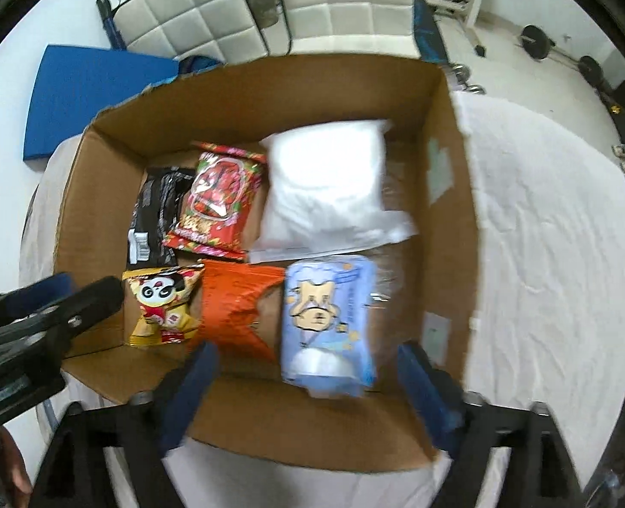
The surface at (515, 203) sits 0.21 metres from the camera.
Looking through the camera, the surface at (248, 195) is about 0.23 metres away.
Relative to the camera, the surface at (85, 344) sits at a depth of 0.19 metres.
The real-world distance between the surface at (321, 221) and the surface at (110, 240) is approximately 0.24 metres.
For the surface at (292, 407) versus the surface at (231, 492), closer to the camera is the surface at (292, 407).
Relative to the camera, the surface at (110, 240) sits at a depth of 0.23 metres.
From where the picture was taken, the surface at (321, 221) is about 0.17 metres away.
